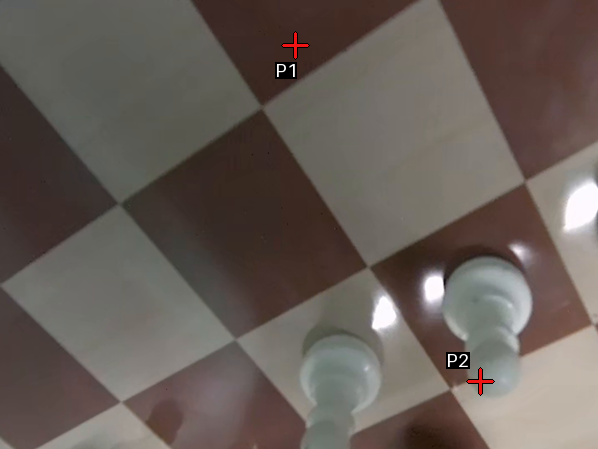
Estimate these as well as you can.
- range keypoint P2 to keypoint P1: 5.4 centimetres
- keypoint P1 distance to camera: 9.0 centimetres
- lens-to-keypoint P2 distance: 7.9 centimetres
